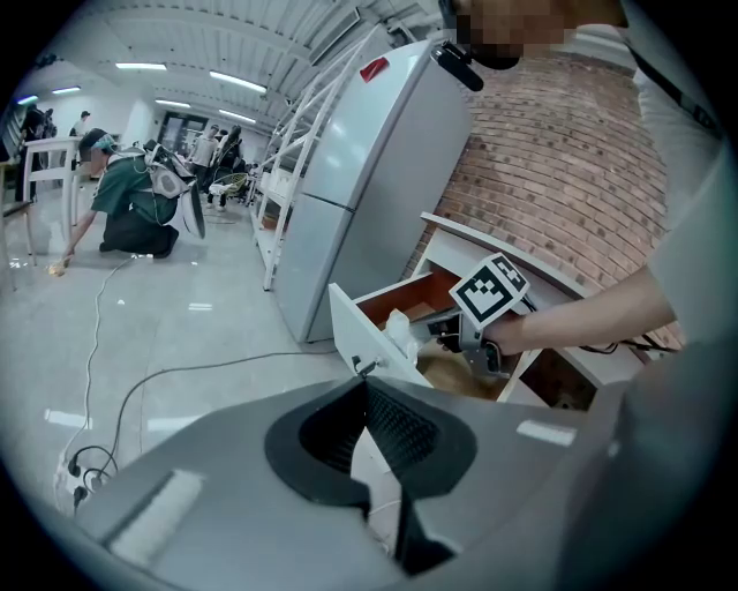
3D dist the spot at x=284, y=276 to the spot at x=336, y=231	19.7 inches.
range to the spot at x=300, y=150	41.9 inches.
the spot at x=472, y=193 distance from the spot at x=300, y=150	48.9 inches.
